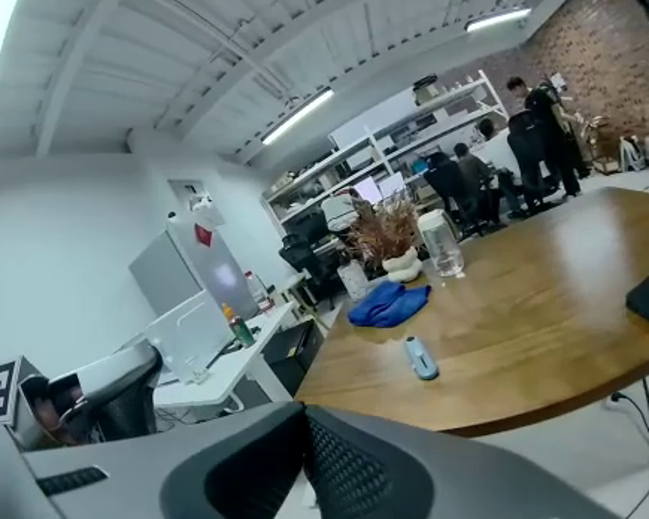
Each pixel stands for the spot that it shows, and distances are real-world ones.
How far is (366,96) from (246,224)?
2.883 m

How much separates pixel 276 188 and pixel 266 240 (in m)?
0.970

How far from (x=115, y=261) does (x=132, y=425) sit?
1758 millimetres

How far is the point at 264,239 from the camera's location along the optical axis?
3.220 metres

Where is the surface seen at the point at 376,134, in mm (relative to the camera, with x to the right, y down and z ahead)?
(817, -1952, 3348)

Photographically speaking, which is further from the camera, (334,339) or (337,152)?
(337,152)

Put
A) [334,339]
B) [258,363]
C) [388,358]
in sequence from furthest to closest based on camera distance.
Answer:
[258,363] > [334,339] > [388,358]

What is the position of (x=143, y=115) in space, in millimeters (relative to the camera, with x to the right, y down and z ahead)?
(-1744, -1512, 1709)

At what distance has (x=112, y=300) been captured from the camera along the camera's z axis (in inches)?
44.71

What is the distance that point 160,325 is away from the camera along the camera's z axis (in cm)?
62.2

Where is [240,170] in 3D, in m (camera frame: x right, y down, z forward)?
(-1.386, -1.533, 3.620)

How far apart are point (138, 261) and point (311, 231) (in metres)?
2.345

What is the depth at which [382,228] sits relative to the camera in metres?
0.580

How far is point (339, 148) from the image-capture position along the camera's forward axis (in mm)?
3957

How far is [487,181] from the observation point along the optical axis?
2.266 m

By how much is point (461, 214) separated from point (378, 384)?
263.6cm

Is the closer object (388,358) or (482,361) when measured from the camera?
(482,361)

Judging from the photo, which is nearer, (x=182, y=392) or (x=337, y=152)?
(x=182, y=392)

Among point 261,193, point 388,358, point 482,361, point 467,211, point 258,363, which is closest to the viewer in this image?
point 482,361

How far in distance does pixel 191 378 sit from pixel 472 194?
2.889 meters

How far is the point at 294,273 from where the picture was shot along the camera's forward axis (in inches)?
131.55

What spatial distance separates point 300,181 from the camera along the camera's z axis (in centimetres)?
359.2

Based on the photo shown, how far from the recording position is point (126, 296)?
4.051 ft
